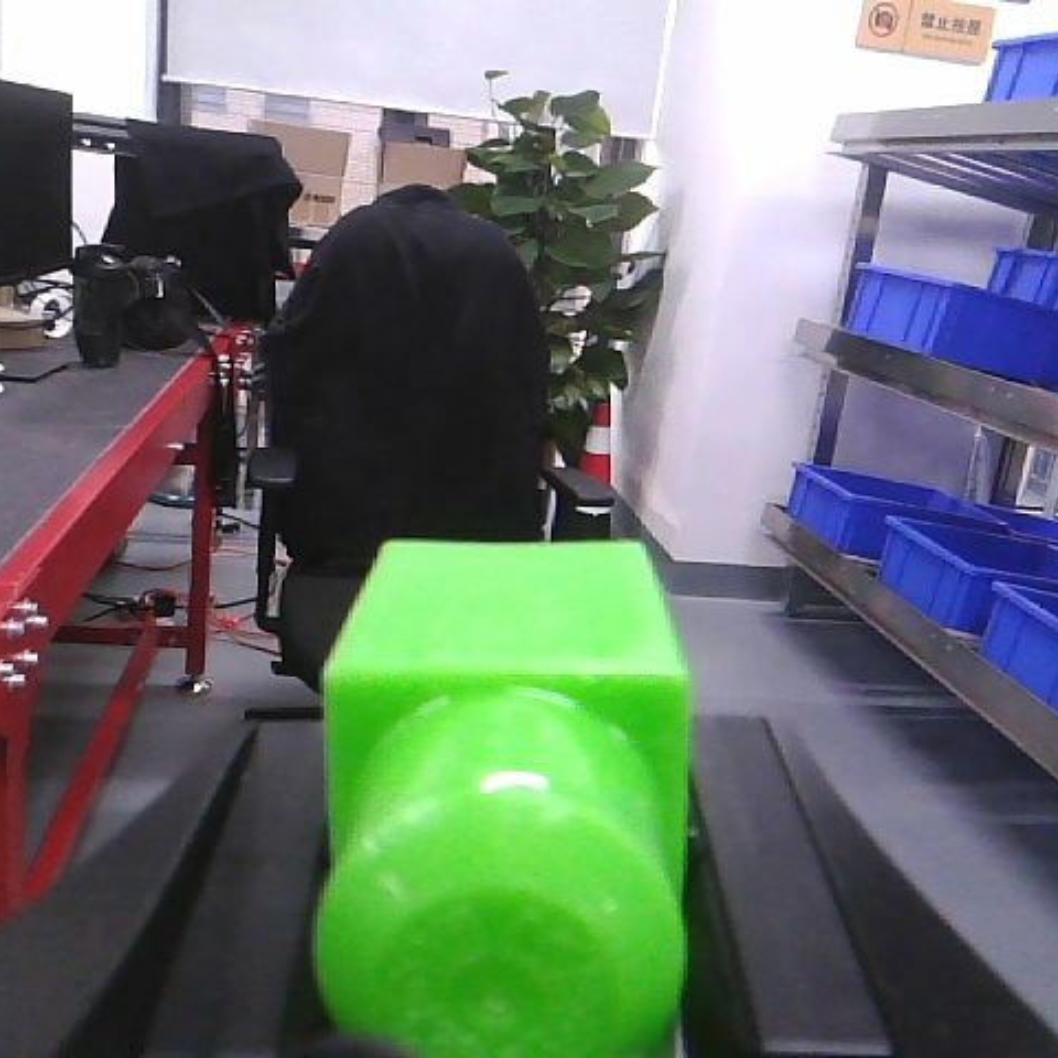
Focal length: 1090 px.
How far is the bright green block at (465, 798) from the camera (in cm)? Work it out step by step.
Actual size: about 2.9 cm
Edges: (332, 796), (686, 803)
Apparent size = sqrt((686 - 332)^2 + (803 - 796)^2) = 354 px
Distance = focal length * actual size / apparent size = 1090 * 2.9 / 354 = 8.9 cm
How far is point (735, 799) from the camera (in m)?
0.094
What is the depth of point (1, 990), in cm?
6.9
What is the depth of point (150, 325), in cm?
205.1
